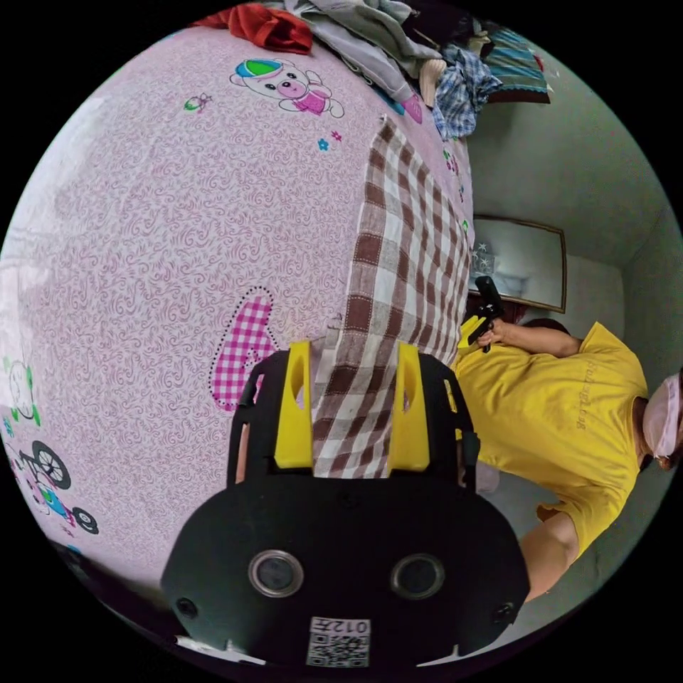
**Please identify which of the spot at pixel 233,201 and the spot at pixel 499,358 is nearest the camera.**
The closer one is the spot at pixel 233,201.

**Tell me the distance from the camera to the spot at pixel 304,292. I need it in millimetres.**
Somewhere near 193 mm.

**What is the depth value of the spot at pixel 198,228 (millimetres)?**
Around 115 mm.

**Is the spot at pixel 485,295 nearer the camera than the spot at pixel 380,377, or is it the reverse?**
the spot at pixel 380,377

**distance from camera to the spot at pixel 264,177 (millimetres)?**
It's about 135 mm away.

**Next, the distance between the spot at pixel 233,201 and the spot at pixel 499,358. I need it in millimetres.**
About 861 mm.

